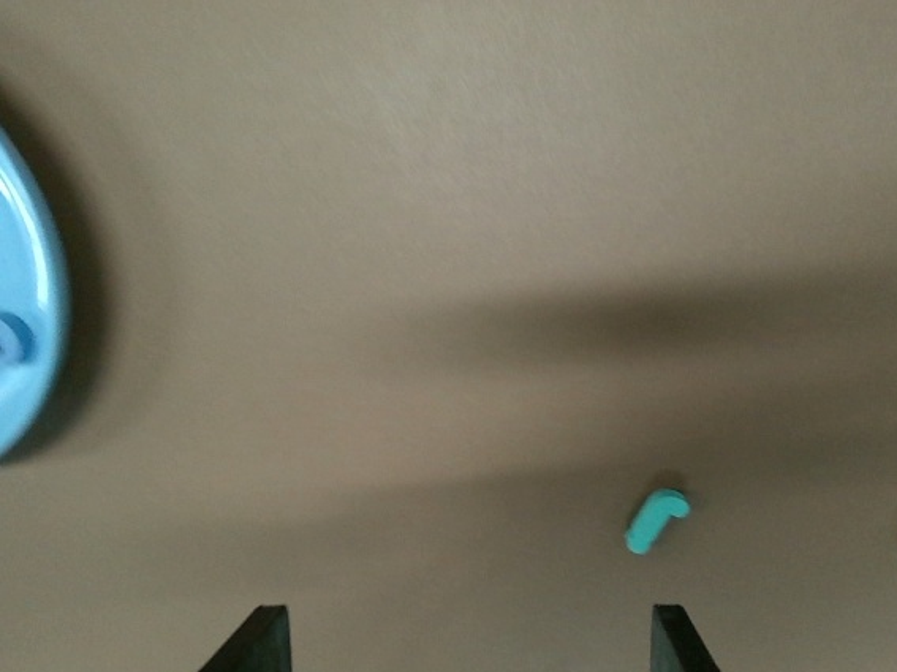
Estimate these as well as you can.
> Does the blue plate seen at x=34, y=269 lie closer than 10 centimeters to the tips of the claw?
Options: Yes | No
No
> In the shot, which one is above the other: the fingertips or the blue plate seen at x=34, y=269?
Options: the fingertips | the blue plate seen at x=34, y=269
the blue plate seen at x=34, y=269
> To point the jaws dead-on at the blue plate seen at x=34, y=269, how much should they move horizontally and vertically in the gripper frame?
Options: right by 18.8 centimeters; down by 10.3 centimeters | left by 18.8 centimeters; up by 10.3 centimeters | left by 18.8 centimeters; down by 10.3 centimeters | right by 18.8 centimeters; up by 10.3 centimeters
left by 18.8 centimeters; up by 10.3 centimeters
